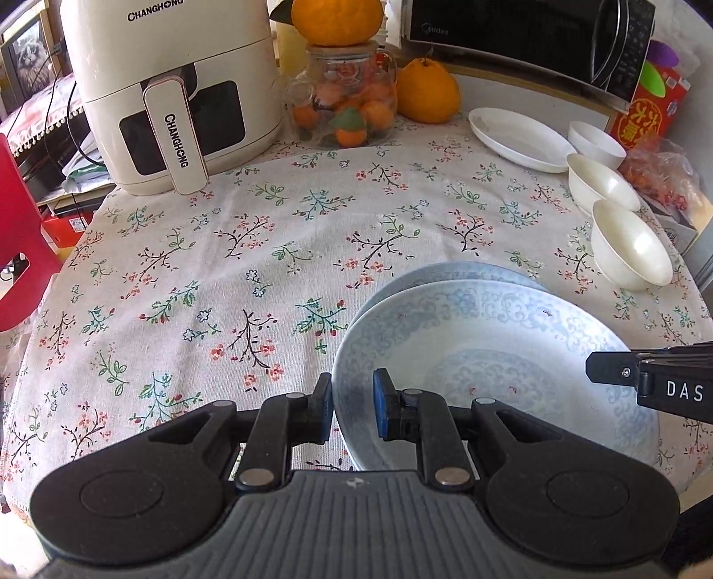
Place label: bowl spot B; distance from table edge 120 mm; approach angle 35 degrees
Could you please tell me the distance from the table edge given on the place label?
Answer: 120 mm
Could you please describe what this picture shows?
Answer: A black two-fingered gripper is at two overlapping blue-patterned plates on a table with a floral cloth, with an air fryer, orange fruit, a glass jar, a white plate, bowls and a microwave further back.
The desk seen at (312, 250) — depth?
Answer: 26.0 cm or so.
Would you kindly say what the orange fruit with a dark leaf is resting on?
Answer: A glass jar
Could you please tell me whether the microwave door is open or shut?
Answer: Shut
